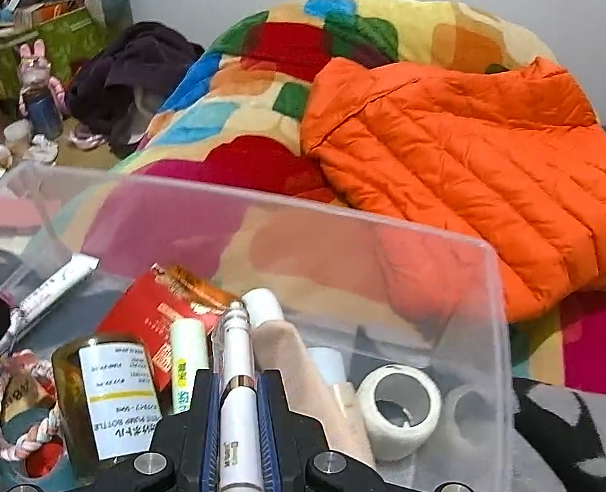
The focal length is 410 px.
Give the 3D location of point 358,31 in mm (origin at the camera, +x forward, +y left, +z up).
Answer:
(683, -116, 393)

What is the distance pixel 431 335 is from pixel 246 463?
0.474 ft

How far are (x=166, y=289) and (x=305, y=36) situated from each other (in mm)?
625

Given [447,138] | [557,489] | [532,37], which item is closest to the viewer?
[557,489]

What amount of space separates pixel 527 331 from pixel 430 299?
0.919ft

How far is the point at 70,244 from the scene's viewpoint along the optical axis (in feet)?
0.752

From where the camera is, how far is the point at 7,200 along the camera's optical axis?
0.189 meters

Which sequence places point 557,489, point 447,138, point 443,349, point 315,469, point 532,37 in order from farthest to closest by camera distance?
point 532,37, point 447,138, point 443,349, point 557,489, point 315,469

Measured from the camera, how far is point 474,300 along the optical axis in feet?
0.522

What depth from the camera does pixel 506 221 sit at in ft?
1.174

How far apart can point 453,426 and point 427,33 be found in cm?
71.5

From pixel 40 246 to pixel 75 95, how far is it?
29.62 inches

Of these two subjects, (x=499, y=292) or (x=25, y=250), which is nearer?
(x=499, y=292)

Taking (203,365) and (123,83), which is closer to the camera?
(203,365)

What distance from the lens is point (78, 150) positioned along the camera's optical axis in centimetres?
86.9

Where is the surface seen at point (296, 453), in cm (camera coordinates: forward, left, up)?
(8.0, 0.0, -4.4)

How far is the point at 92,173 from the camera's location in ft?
0.633

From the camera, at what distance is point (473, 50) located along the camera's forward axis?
0.647 metres

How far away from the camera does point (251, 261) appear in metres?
0.200

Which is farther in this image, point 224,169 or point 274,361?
point 224,169

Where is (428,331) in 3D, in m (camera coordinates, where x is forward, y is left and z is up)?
(0.200, -0.065, -0.042)

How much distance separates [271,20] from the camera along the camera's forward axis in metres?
0.690

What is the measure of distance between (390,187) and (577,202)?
0.643 feet
